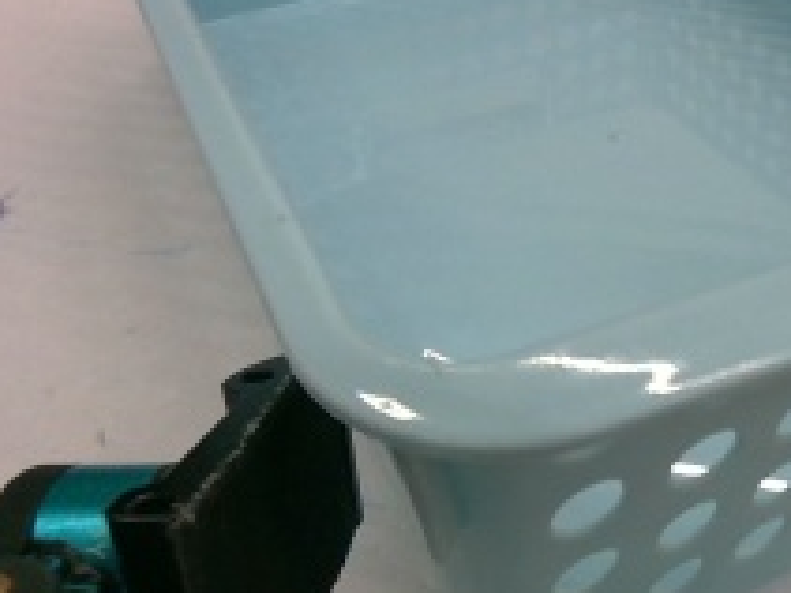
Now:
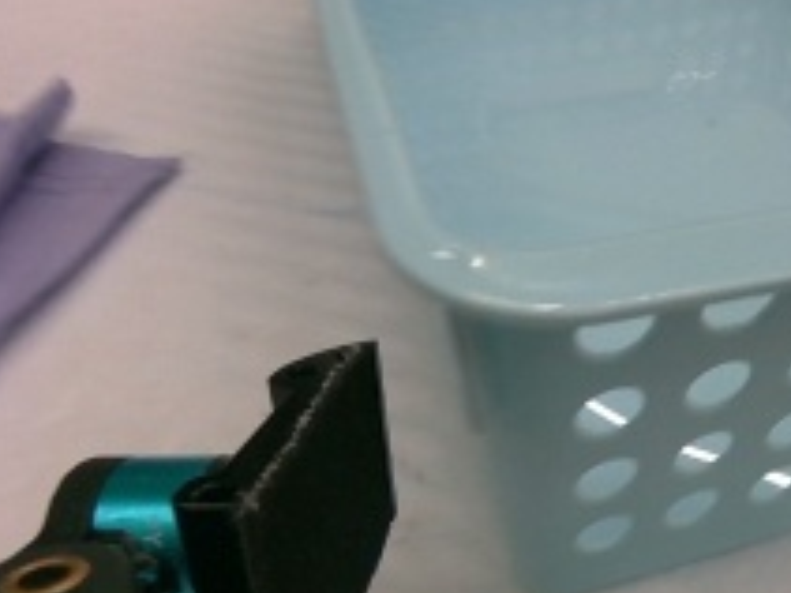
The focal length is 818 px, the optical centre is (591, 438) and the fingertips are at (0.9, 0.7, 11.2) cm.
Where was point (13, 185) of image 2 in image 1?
out of view
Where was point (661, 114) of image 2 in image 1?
[555, 130]
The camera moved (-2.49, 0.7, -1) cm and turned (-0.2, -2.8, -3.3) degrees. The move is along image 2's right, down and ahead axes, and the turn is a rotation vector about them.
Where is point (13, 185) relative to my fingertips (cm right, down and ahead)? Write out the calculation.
Match in image 1: out of view, so can't triangulate
Depth ≈ 21.5 cm
Right of the camera ≈ -15.4 cm
Down from the camera ≈ -6.7 cm
Offset = (right, down, depth) - fingertips = (-15.4, -6.7, 21.5) - (0.9, 0.7, 11.2) = (-16.3, -7.4, 10.3) cm
Is that point where the fingertips would close? no
